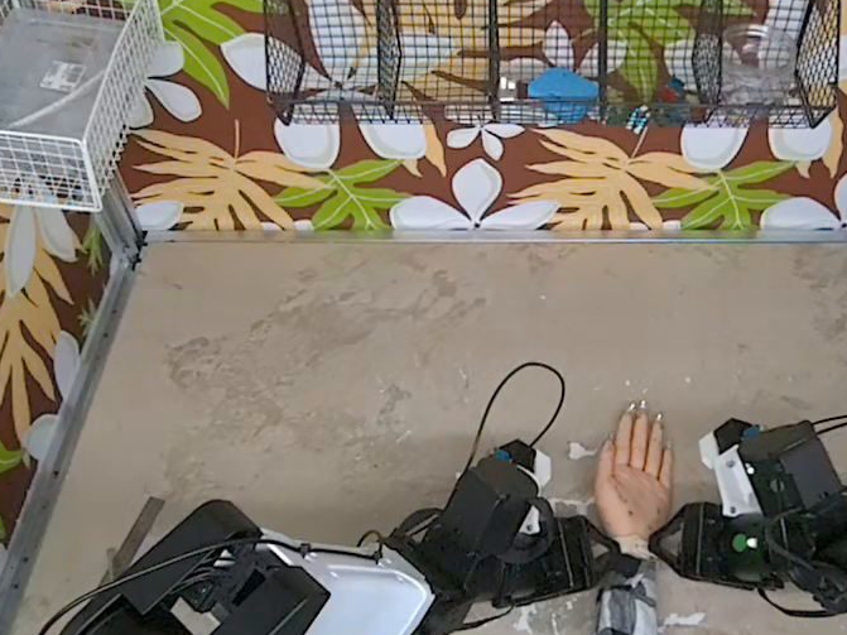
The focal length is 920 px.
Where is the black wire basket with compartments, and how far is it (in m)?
(465, 22), 1.002 m
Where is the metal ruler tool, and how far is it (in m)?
(121, 558), 0.950 m
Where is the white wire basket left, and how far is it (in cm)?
(20, 80), 86.9 cm
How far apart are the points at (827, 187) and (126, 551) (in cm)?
94.8
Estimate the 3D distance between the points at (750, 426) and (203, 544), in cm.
51.5
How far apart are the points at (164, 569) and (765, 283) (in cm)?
88.8
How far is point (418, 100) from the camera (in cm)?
110.8
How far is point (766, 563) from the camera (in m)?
0.762
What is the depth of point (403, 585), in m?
0.652
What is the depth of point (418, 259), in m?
1.211
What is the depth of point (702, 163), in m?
1.184
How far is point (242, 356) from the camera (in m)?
1.110
